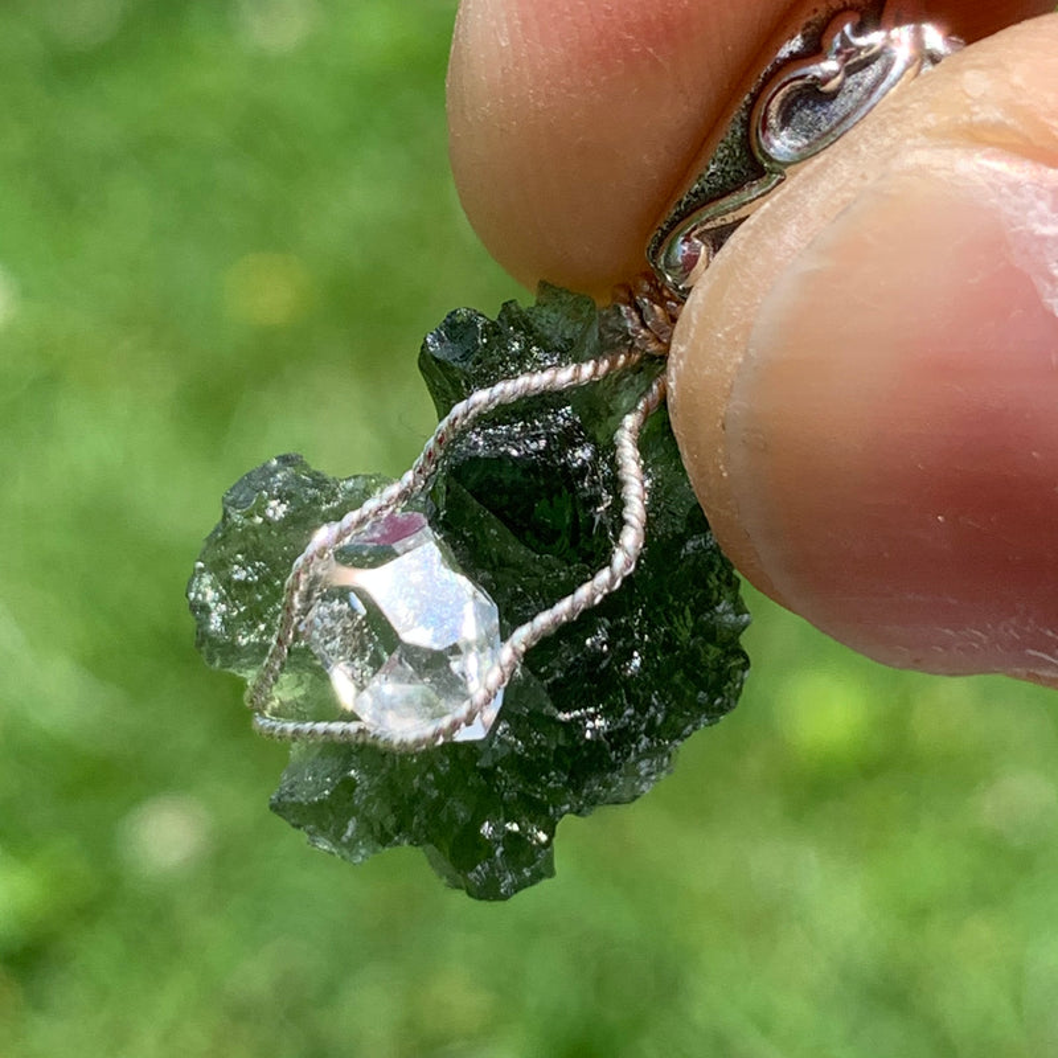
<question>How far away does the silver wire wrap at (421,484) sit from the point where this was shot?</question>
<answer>Estimated at 78 millimeters.</answer>
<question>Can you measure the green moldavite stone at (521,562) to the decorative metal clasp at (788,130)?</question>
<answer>About 21 millimeters apart.</answer>
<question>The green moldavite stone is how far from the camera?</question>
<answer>Roughly 81 millimeters.</answer>
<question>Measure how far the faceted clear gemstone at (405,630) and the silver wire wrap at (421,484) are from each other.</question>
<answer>It's about 6 millimeters.</answer>
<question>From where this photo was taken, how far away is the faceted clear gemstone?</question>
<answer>That's 78 millimeters.</answer>
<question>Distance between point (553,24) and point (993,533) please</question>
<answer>Close to 29 millimeters.</answer>
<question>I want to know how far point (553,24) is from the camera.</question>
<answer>78 millimeters from the camera.</answer>
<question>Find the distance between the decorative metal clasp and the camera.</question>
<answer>It's about 77 millimeters away.</answer>
